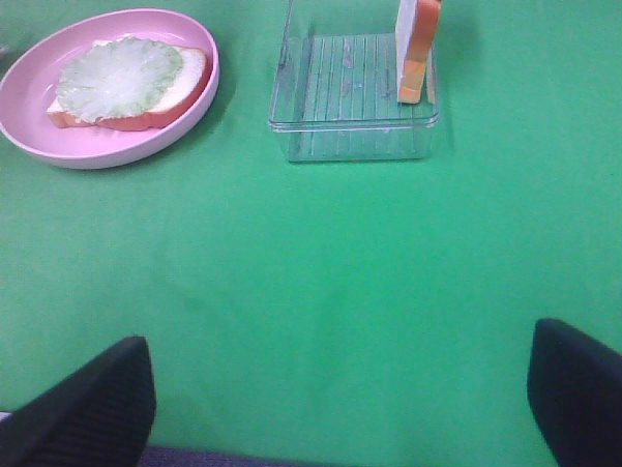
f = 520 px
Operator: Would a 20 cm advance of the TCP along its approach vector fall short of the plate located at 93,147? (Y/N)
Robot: Y
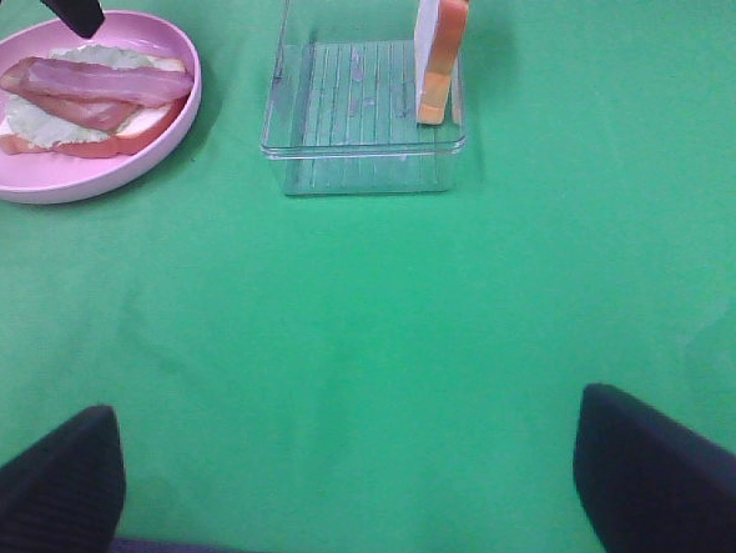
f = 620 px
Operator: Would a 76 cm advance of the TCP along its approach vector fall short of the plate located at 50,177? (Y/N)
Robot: N
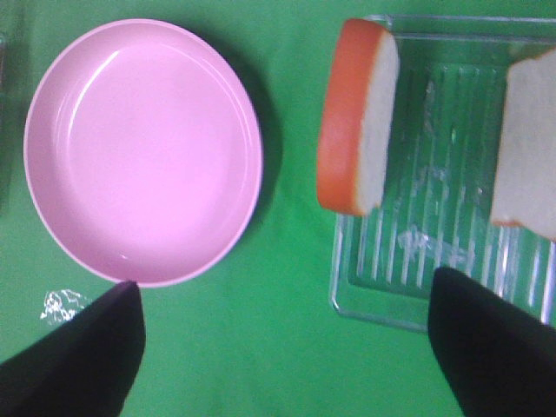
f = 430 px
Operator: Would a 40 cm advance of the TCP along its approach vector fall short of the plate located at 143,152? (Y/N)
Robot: N
